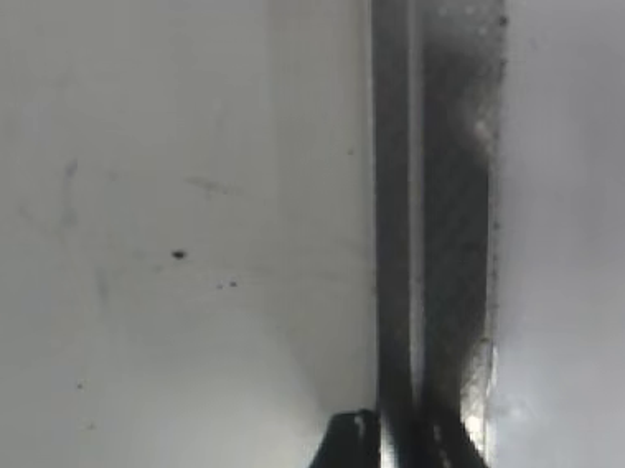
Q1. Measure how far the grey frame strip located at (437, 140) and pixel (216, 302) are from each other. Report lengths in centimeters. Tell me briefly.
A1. About 4 centimetres, straight-line.

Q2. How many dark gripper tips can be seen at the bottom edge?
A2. Two

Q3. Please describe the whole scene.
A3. A close, blurry view shows two pale surfaces with a dark vertical band running between them. The band has a thin lighter line along it and some worn, bright patches near its right edge. Dark gripper tips poke in at the bottom.

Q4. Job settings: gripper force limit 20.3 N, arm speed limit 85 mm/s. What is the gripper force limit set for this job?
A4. 20.3 N

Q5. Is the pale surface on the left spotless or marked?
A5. It is marked with a few dark specks and faint smudges.

